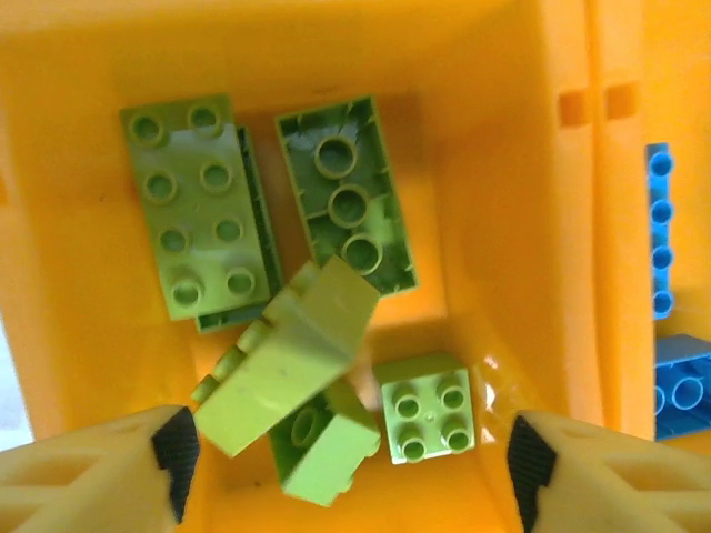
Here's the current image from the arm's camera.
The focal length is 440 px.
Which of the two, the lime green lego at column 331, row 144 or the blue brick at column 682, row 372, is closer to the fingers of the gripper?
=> The lime green lego.
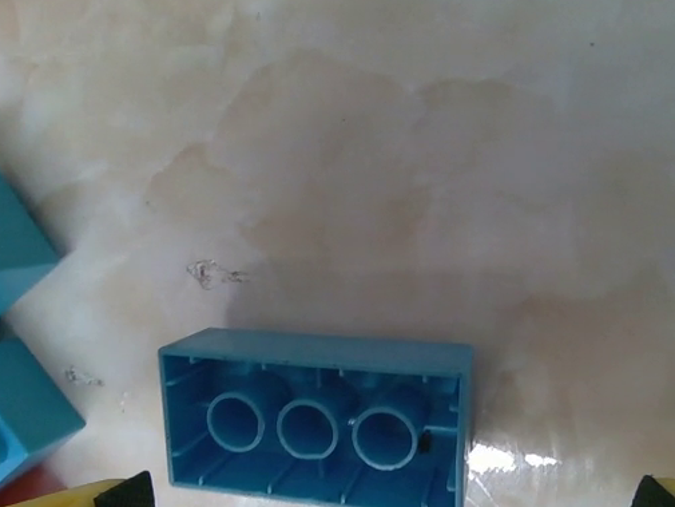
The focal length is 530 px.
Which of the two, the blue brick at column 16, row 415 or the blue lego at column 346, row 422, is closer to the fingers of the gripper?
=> The blue lego.
